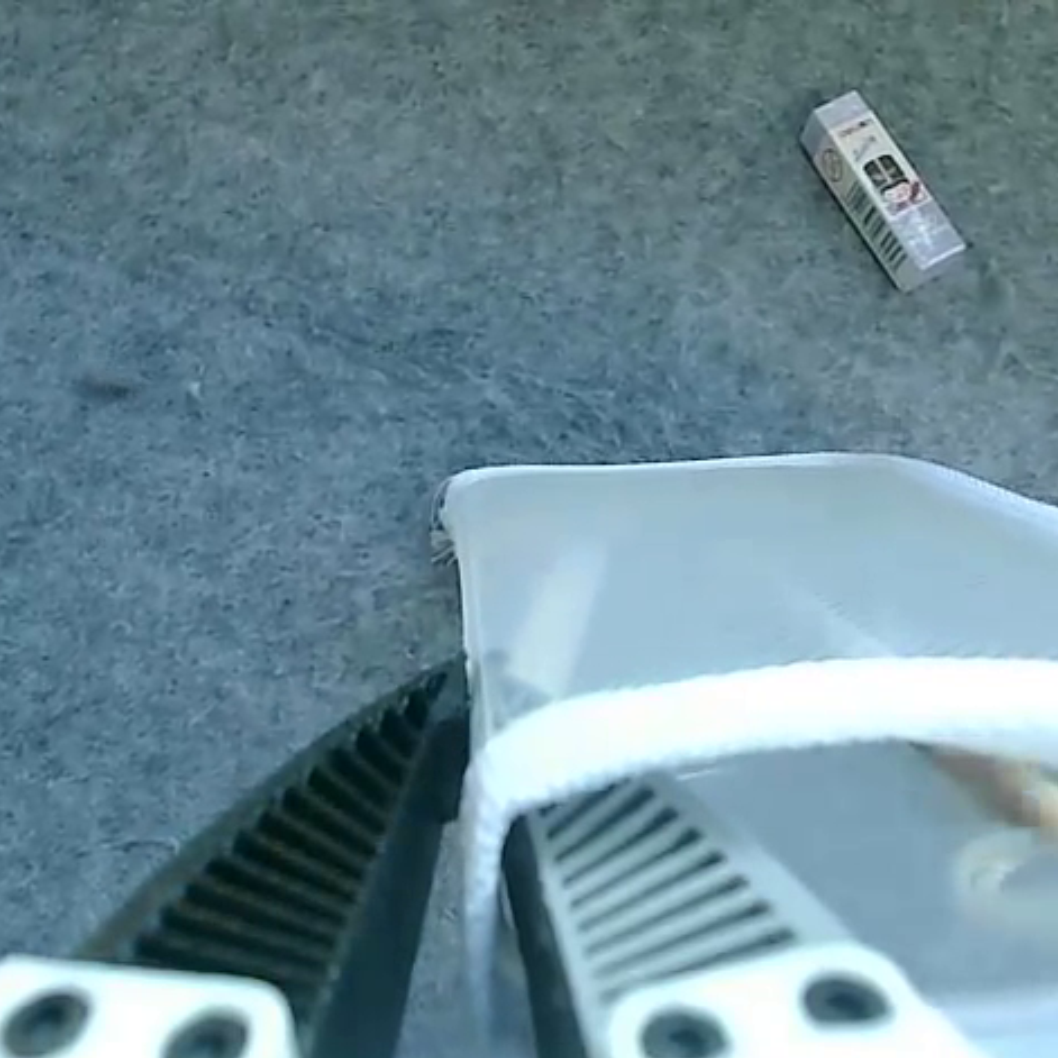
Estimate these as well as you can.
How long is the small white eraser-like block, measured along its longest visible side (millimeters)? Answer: 61 mm
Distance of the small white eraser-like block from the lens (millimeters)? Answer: 291 mm
